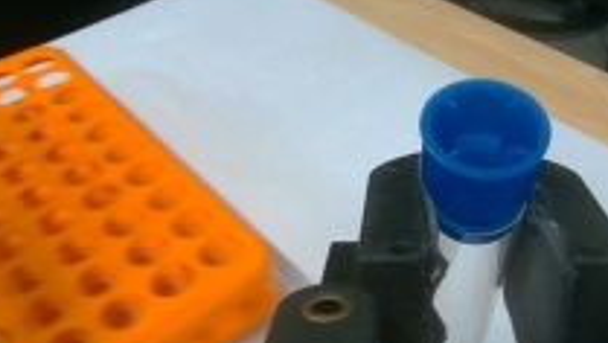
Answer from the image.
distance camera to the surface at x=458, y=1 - 1.53 m.
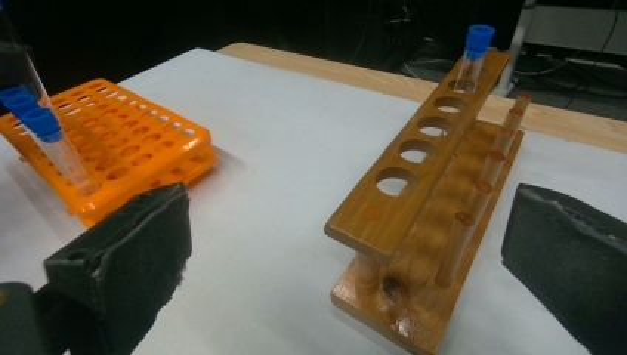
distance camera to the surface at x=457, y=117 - 0.21 m.
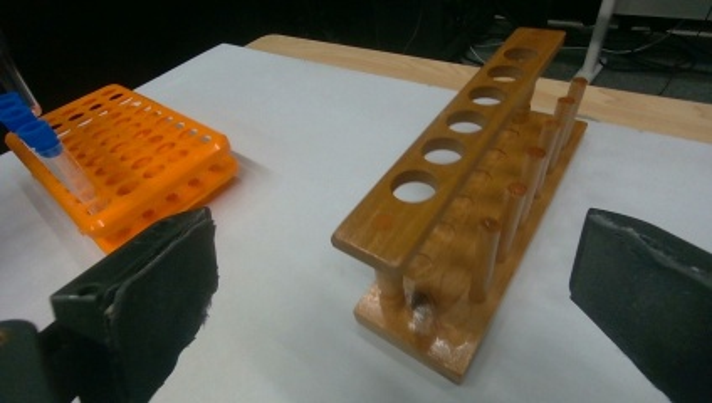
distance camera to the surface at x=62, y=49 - 0.88 m.
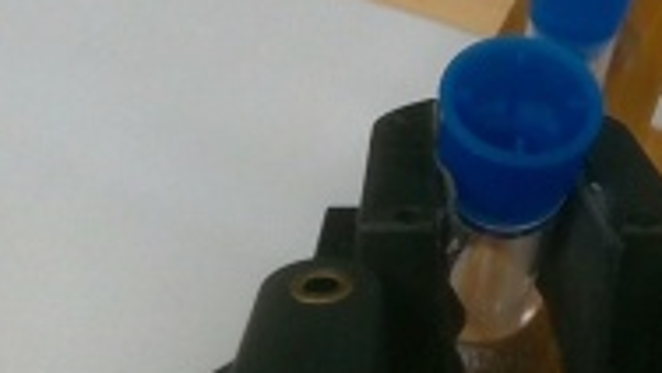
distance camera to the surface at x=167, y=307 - 0.22 m.
